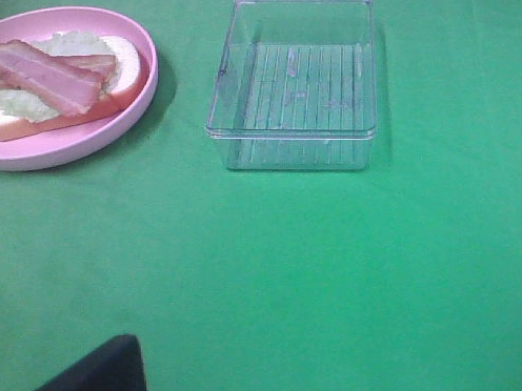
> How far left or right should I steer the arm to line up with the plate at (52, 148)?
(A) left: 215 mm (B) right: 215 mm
(A) left: 215 mm
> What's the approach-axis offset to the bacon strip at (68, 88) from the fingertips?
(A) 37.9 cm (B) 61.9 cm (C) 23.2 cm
(A) 37.9 cm
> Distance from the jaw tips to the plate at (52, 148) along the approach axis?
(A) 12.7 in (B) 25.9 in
(A) 12.7 in
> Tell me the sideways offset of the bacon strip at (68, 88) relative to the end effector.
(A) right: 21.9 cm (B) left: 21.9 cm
(B) left: 21.9 cm
